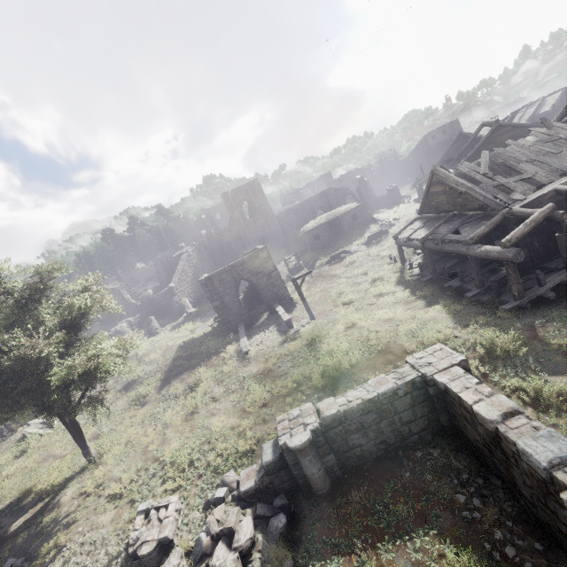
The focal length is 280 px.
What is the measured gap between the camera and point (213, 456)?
11.3 metres

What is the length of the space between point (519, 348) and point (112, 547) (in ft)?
50.4

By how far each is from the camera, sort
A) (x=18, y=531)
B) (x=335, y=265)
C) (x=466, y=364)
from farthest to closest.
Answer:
1. (x=335, y=265)
2. (x=18, y=531)
3. (x=466, y=364)

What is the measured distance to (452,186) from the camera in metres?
16.8

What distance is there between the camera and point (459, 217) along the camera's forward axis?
17.5m

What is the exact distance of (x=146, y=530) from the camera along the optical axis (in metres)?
8.74

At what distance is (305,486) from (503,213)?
1523cm

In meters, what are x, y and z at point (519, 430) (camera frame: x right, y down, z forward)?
(4.80, 2.98, 5.76)

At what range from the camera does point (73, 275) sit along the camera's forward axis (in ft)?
162

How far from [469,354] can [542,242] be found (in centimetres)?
797

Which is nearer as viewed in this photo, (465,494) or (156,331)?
(465,494)

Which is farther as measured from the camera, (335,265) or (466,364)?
(335,265)

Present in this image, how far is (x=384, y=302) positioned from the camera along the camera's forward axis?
1841cm

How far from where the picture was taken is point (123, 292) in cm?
3838

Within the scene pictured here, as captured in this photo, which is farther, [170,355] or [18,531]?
[170,355]

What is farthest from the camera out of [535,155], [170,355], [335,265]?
[335,265]

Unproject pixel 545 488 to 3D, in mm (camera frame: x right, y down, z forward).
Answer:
(4891, 3832, 5297)

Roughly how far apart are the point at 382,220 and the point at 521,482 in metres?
32.3

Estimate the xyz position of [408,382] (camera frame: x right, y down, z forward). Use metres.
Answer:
(3.73, 2.94, 8.45)

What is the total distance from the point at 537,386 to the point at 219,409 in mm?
12619

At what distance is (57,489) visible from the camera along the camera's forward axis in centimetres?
1254

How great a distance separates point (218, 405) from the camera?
1448 centimetres

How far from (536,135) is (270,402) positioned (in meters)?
21.2
